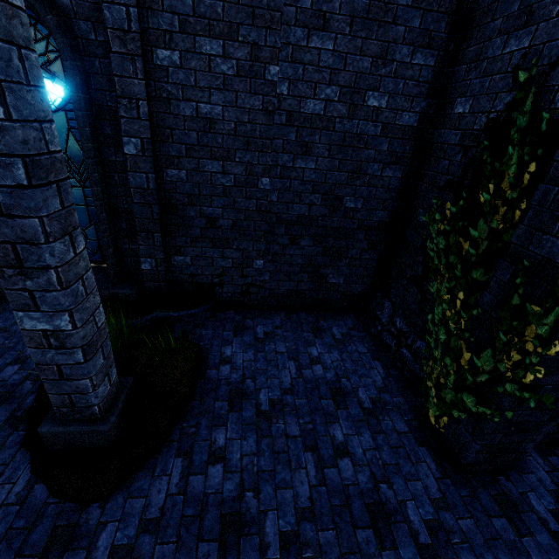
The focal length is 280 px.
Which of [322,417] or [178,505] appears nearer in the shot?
[178,505]

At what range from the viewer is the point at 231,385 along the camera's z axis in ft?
13.5

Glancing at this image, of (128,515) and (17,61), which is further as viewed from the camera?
(128,515)

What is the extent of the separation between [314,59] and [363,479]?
214 inches

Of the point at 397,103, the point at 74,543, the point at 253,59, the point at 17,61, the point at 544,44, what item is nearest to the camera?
the point at 17,61

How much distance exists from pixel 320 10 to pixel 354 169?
6.90 feet

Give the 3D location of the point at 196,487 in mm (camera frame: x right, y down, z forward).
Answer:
(-869, 2192, 2941)

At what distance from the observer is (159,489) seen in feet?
9.50

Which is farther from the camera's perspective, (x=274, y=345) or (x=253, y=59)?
(x=274, y=345)

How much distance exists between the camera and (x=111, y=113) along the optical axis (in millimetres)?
3988

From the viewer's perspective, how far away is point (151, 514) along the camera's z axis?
8.87ft

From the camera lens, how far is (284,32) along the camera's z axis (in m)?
3.75

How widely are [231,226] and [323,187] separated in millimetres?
1747

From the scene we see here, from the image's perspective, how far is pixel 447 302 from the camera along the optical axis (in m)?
3.43

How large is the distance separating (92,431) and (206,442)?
1.22 metres

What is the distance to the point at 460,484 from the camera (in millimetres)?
3238

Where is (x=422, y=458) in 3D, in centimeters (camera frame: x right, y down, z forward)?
(177, 221, 346)

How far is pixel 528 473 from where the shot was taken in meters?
3.43

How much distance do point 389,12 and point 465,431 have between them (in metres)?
5.39

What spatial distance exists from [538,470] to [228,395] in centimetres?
405

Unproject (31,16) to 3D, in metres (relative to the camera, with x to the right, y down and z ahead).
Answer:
(-3.29, -3.50, 3.71)

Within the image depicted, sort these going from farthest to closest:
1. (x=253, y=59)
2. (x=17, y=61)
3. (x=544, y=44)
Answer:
(x=253, y=59) → (x=544, y=44) → (x=17, y=61)

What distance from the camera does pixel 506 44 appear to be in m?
3.21
